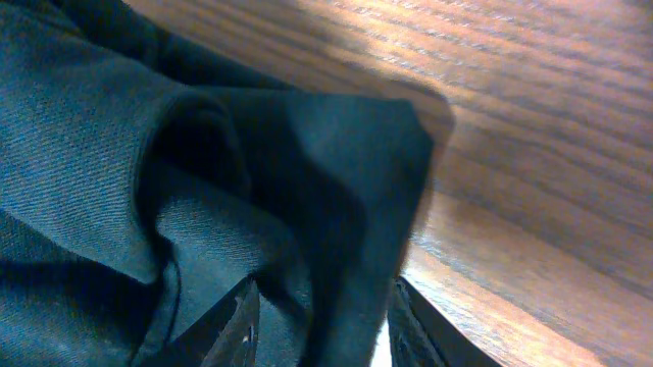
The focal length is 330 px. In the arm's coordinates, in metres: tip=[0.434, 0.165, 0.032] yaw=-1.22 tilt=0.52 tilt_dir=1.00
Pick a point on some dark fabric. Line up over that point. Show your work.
Dark fabric: pixel (137, 142)
Going straight down, the gripper lands at: (353, 270)
Error right in the picture ≈ -0.041 m
Error up in the picture ≈ 0.045 m
Picture right, in the arm's axes = (cos(yaw), sin(yaw)) = (cos(-1.22), sin(-1.22)) = (0.344, -0.939)
Picture up, in the arm's axes = (-sin(yaw), cos(yaw)) = (0.939, 0.344)
Move = error right · picture right + error up · picture up = -0.041 · (0.344, -0.939) + 0.045 · (0.939, 0.344) = (0.028, 0.054) m
Target = tip + move = (0.434, 0.165) + (0.028, 0.054) = (0.462, 0.219) m
Length of the move = √(0.028² + 0.054²) = 0.061 m
Already lined up (within 0.02 m)? 0.061 ≥ 0.02, so no
